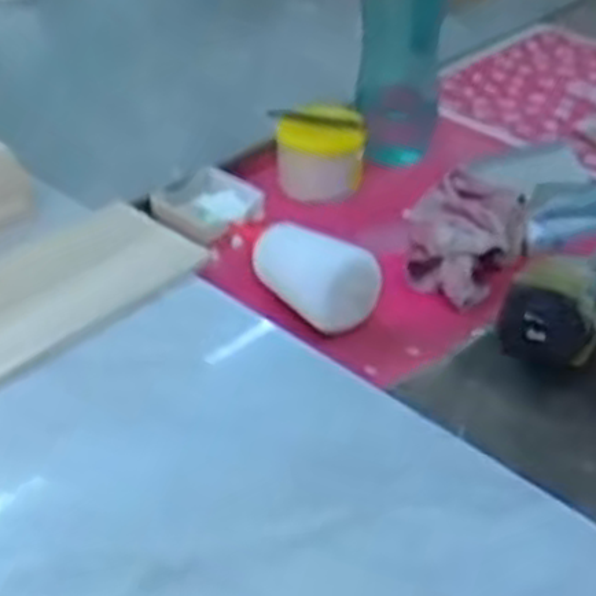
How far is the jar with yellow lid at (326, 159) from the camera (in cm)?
95.4
